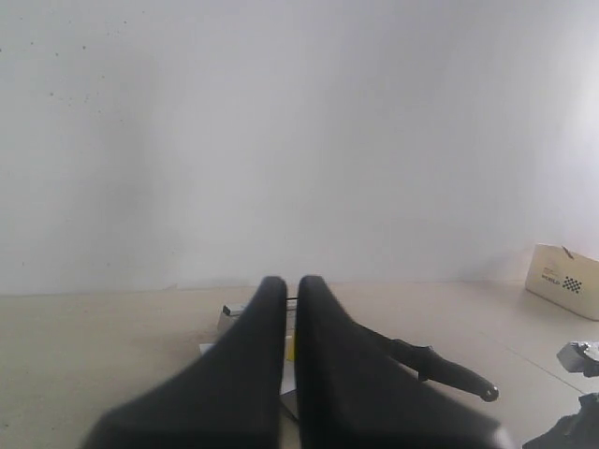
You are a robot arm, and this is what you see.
Judging by eye, pixel (21, 17) is 20.8 in from the camera.
From where the picture was taken, pixel (119, 141) is about 25.0 in away.
Between pixel (314, 109) and pixel (380, 238), the one that lies farther from the camera is pixel (380, 238).
Of pixel (272, 177) and pixel (533, 322), the lower depth value goes to pixel (272, 177).
The distance between the lens and pixel (447, 208) is 44.6 in.
